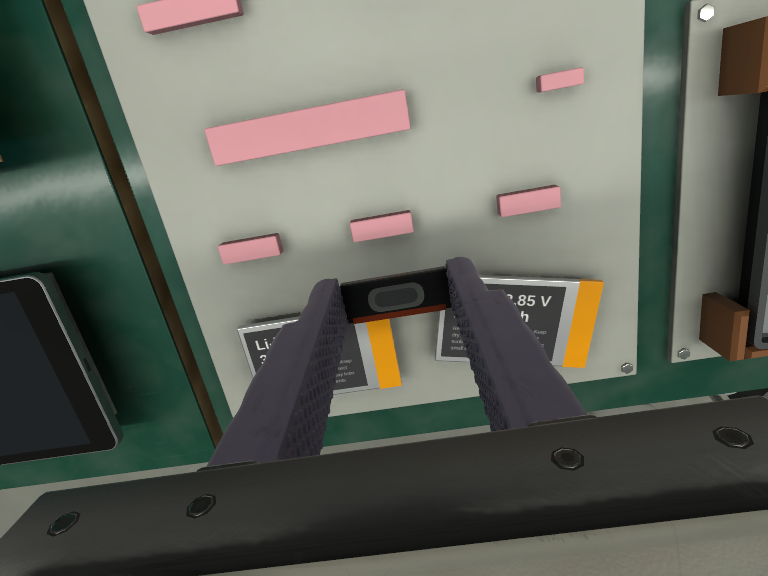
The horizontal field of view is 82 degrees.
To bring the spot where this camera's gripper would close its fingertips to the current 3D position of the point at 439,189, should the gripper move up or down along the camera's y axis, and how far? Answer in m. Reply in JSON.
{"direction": "up", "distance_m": 0.059}

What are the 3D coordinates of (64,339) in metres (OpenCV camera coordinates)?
(-0.190, 0.031, 0.264)

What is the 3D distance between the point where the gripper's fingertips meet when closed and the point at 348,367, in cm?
9.5

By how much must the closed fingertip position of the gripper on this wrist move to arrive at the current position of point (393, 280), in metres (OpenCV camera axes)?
(-0.001, -0.005, -0.005)

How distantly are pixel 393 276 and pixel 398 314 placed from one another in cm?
1.9

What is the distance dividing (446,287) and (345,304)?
0.048 metres

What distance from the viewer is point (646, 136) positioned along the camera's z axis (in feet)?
0.820

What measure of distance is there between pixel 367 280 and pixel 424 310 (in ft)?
0.099

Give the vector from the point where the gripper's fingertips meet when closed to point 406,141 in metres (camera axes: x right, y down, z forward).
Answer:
(0.007, -0.084, 0.040)

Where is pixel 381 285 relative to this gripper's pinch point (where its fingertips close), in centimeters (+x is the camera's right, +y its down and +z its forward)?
(-0.7, -0.3, -0.4)

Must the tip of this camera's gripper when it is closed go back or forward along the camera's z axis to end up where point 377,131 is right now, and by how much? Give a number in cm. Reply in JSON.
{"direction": "forward", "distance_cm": 3.0}

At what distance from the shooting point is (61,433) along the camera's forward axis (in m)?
0.289

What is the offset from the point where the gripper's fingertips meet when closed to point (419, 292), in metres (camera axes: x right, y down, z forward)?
(0.011, 0.000, -0.003)

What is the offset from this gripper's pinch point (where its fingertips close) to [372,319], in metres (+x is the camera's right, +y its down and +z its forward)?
(-0.011, 0.013, 0.002)

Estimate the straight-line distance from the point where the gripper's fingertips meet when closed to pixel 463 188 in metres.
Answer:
0.087

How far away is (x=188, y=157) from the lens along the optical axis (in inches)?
9.98

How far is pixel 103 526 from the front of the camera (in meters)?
0.072

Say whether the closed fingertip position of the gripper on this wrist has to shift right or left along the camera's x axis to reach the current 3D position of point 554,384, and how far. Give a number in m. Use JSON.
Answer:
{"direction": "right", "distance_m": 0.034}

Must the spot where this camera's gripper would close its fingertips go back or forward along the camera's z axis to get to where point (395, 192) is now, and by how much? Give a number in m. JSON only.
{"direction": "forward", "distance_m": 0.050}

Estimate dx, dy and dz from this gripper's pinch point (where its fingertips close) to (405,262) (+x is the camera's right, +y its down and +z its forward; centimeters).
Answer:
(0.8, -1.8, 6.5)
